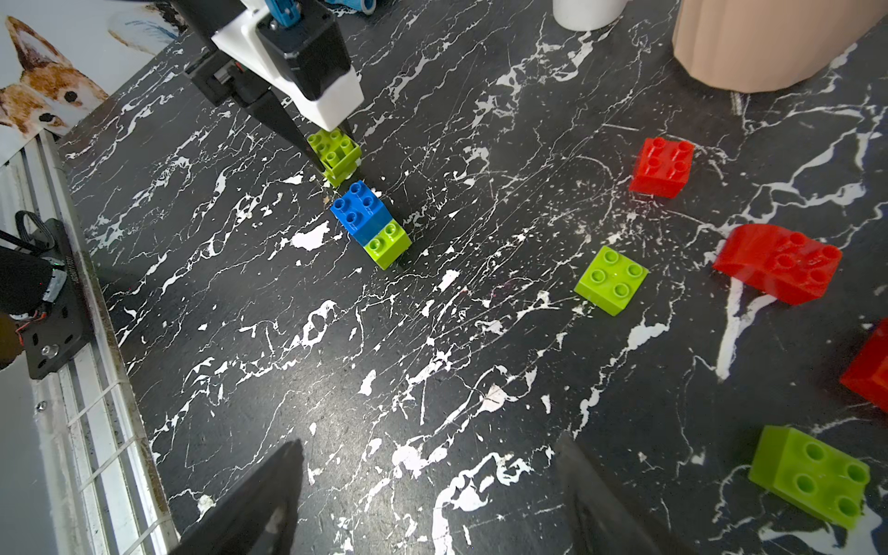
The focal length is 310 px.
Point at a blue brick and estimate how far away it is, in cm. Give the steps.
Position in the image: (362, 212)
Edge pixels: (344, 194), (379, 232)
Size in pixels = sqrt((379 - 344)**2 + (232 - 194)**2) = 52 px
Physical size ~ 3.7 cm
Depth = focal length * physical size / size in pixels = 310 * 3.7 / 52 = 22.1 cm
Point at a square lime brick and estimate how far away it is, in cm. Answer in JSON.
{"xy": [612, 278], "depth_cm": 20.8}
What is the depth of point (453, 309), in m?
0.247
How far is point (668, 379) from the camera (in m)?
0.200
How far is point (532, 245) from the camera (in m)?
0.249
